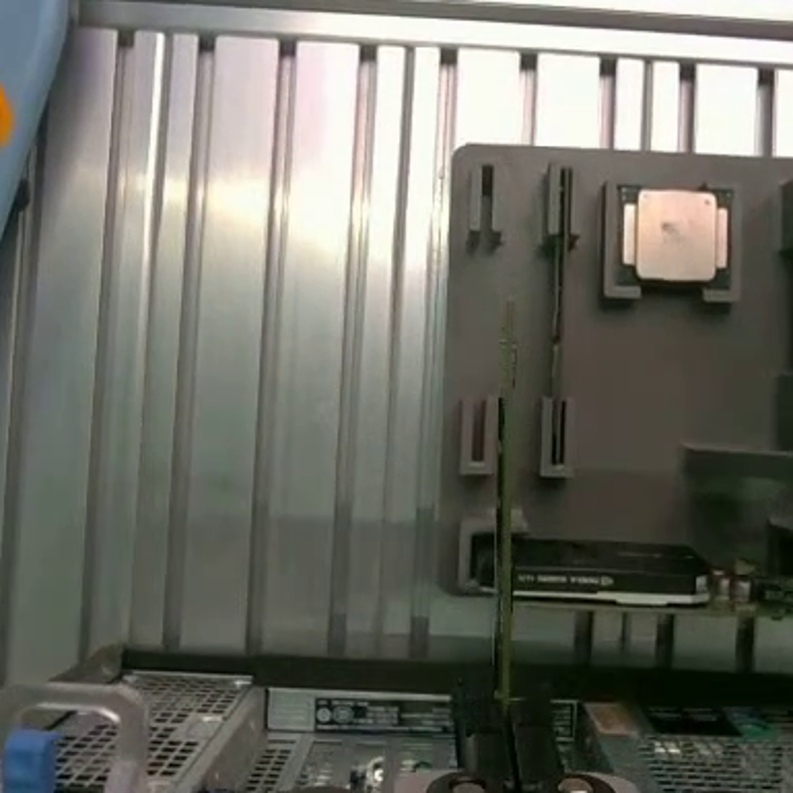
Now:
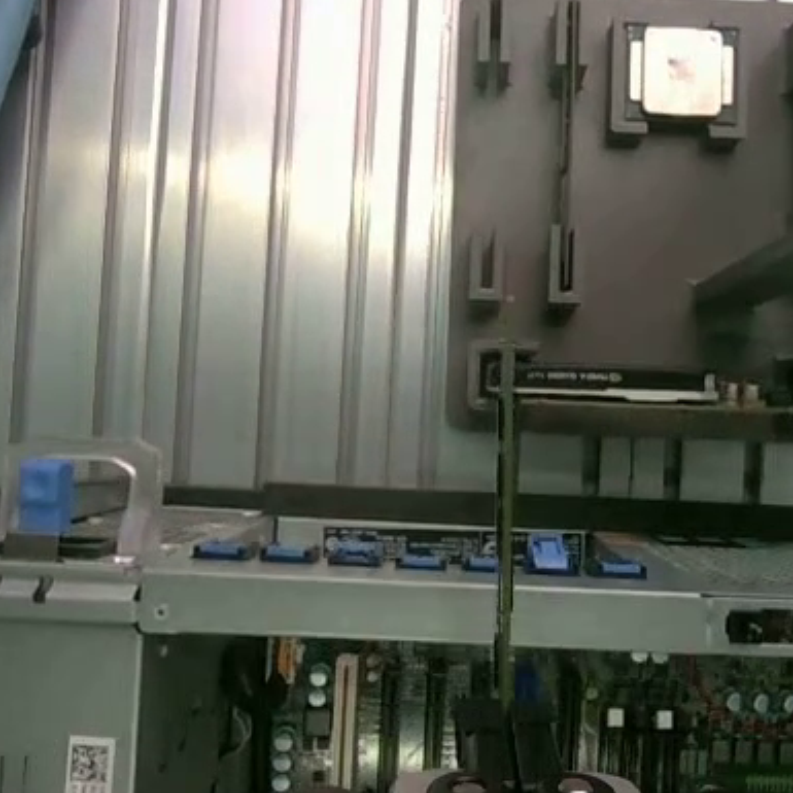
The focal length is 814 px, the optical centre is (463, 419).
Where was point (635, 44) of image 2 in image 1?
[628, 207]
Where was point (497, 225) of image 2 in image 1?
[488, 397]
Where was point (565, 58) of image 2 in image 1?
[558, 227]
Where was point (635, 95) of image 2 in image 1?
[628, 260]
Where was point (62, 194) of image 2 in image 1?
[51, 355]
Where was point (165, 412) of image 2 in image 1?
[155, 577]
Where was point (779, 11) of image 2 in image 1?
[774, 167]
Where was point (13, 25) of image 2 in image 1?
[0, 200]
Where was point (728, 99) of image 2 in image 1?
[722, 263]
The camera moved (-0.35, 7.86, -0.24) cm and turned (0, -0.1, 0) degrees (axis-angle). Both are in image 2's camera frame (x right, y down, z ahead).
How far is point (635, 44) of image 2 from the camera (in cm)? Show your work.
Same point in image 1: (628, 207)
Lens distortion: small
With the camera's turn undone = (628, 207) rotated by (0, 0.1, 0) degrees = (629, 207)
Parallax in y = 207 - 44 = 163 px
Pixels from centre = 207 - 419 = -212 px
Depth = (focal length · move down - pixels from centre · move ahead) / parallax = (814 · 7.86 - (-212) · (-0.24)) / 163 = (6398.04 - 50.88) / 163 = 6347.16 / 163 = 38.9 cm
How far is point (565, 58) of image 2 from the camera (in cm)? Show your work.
Same point in image 1: (558, 227)
Lens distortion: small
With the camera's turn undone = (558, 227) rotated by (0, 0.1, 0) degrees = (559, 227)
Parallax in y = 227 - 58 = 169 px
Pixels from centre = 227 - 419 = -192 px
Depth = (focal length · move down - pixels from centre · move ahead) / parallax = (814 · 7.86 - (-192) · (-0.24)) / 169 = (6398.04 - 46.08) / 169 = 6351.96 / 169 = 37.6 cm
